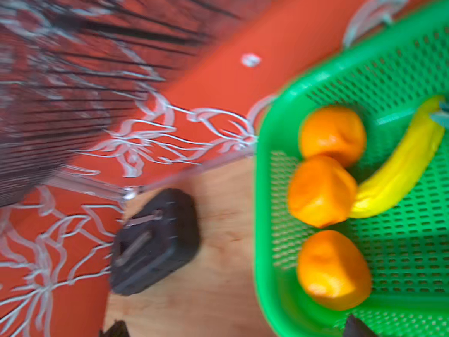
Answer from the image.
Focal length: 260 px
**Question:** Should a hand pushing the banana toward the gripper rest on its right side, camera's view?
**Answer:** yes

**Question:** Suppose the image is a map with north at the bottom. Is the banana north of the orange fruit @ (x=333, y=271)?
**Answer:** no

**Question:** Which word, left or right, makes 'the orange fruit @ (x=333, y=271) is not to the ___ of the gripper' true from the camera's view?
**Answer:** left

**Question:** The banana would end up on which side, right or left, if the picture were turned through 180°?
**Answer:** left

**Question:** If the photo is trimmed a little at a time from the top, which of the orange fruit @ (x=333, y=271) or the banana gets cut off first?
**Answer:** the banana

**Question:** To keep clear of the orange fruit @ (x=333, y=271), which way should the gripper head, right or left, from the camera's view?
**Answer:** left

